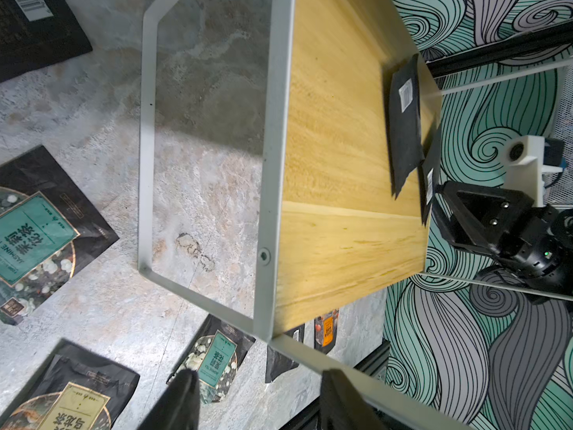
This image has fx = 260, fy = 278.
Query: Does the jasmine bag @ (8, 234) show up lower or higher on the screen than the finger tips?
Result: Higher
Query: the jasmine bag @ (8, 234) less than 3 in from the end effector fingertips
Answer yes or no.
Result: No
